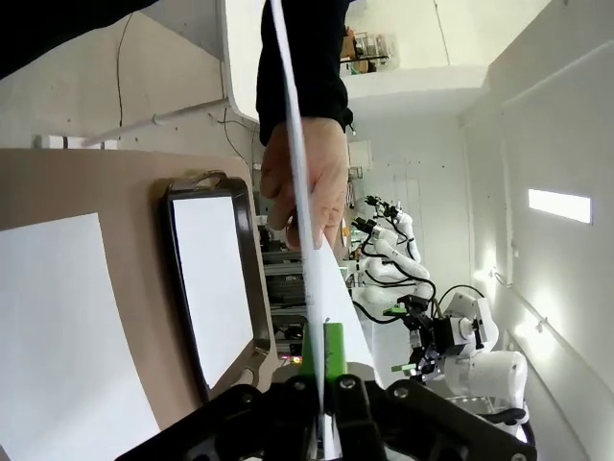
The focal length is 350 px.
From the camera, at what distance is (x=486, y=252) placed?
4.05 metres

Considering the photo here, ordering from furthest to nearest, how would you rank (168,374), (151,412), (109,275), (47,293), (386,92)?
(386,92), (168,374), (151,412), (109,275), (47,293)

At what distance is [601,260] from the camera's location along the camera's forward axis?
1.65 metres

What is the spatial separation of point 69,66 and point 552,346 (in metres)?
3.76

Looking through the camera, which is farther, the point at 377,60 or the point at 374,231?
the point at 377,60

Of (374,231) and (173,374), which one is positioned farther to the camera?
(374,231)

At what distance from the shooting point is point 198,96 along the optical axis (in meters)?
2.27

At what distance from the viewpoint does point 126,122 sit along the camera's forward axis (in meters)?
1.55

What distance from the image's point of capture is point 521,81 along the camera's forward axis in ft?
7.93

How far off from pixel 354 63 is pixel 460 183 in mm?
2125

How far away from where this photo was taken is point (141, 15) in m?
1.59

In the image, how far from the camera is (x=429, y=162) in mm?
4405

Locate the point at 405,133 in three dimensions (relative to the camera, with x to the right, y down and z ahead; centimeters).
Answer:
(133.0, -136.5, 437.5)

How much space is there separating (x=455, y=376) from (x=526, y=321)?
2.99m

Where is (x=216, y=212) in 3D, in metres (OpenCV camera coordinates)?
(-0.161, -0.040, 0.607)

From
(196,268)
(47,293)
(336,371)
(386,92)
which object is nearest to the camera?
(336,371)

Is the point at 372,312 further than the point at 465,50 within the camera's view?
No

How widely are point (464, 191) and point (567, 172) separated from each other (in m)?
2.41

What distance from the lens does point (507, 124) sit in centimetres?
293.2

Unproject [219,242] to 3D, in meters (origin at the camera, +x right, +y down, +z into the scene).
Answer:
(-0.156, 0.014, 0.607)

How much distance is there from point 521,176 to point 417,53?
2109 mm

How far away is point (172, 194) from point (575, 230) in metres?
2.63

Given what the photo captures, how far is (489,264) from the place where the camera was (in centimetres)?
397.1
